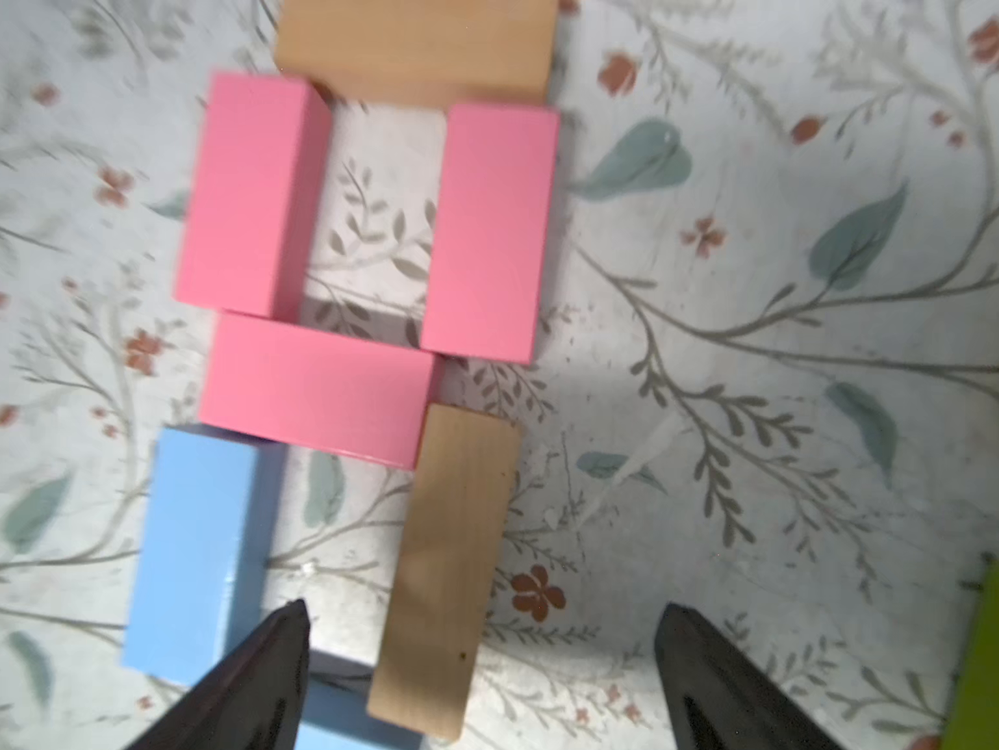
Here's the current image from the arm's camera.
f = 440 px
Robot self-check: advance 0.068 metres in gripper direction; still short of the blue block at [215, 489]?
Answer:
no
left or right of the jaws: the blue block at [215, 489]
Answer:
left
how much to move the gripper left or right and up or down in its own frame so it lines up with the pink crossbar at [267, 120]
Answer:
left by 0.060 metres, then up by 0.094 metres
